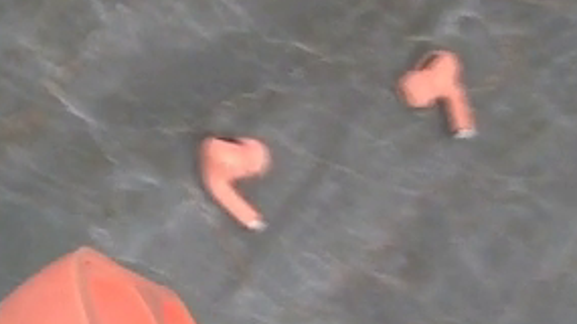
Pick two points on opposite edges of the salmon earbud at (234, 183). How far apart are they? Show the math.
Actual size ≈ 2.5 cm
Edge pixels: (234, 138), (234, 215)
Size in pixels = 215 - 138 = 77 px
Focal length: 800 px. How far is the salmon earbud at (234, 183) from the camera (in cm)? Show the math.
Distance from the camera = focal length × actual size / size in pixels = 800 × 2.5 / 77 = 26.0 cm
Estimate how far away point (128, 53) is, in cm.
27.5
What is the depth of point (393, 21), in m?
0.302
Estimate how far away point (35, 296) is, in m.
0.065
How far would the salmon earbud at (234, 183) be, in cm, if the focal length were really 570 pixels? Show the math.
Distance from the camera = focal length × actual size / size in pixels = 570 × 2.5 / 77 = 18.5 cm
